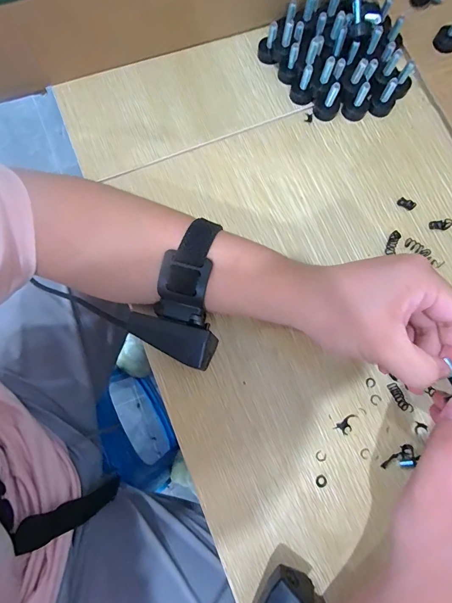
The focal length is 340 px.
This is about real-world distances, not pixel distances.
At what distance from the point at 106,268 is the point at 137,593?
0.365 meters

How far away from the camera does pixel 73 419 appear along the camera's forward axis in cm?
44.8

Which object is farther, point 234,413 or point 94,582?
point 94,582

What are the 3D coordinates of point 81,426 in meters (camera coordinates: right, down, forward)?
(-0.193, 0.167, 0.452)

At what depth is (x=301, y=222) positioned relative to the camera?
31.8 cm

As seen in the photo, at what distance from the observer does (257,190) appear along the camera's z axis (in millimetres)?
329

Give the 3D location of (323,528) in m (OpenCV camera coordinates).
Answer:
(0.077, 0.181, 0.270)

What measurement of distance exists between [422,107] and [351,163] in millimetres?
102

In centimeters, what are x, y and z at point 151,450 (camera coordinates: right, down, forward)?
(-21.2, 42.4, 96.7)

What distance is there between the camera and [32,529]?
1.063 feet

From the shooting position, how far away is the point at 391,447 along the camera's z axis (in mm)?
281

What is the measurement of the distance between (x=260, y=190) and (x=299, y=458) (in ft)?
0.800

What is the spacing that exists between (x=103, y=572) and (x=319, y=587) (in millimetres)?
254

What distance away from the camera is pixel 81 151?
33.2cm

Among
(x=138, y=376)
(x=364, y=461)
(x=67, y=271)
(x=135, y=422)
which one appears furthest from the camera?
(x=135, y=422)

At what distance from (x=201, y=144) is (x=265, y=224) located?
10.6 centimetres

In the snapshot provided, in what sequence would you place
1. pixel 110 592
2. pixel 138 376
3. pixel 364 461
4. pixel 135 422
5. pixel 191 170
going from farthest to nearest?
pixel 135 422 → pixel 138 376 → pixel 110 592 → pixel 191 170 → pixel 364 461

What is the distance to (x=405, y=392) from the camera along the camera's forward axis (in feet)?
0.948

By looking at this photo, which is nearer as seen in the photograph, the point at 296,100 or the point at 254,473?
the point at 254,473

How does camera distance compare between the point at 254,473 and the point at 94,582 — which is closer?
the point at 254,473

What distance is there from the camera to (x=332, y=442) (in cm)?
28.3

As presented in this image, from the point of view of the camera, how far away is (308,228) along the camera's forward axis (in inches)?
12.46

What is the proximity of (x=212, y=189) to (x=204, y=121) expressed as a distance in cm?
7.5
